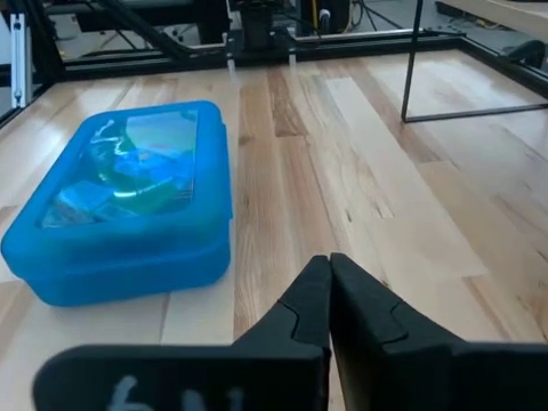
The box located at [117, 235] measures one hundred thirty-four millimetres across.
